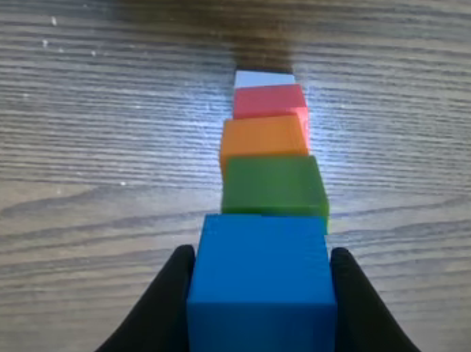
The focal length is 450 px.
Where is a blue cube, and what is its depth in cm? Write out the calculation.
Pixel: (263, 302)
Endpoints: (188, 295), (334, 295)
Size in the image = 334 − 188 = 146 px
True size ≈ 2.6 cm
Depth = focal length × true size / size in the image = 450 × 2.6 / 146 = 8.0 cm
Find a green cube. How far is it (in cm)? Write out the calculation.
Pixel: (275, 186)
Endpoints: (225, 180), (324, 190)
Size in the image = √((324 − 225)² + (190 − 180)²) = 100 px
True size ≈ 2.6 cm
Depth = focal length × true size / size in the image = 450 × 2.6 / 100 = 11.7 cm
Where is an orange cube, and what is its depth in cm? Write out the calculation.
Pixel: (268, 136)
Endpoints: (220, 148), (303, 130)
Size in the image = √((303 − 220)² + (148 − 130)²) = 85 px
True size ≈ 2.6 cm
Depth = focal length × true size / size in the image = 450 × 2.6 / 85 = 13.8 cm
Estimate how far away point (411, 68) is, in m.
0.199
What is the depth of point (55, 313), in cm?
25.1
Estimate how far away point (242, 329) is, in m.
0.078
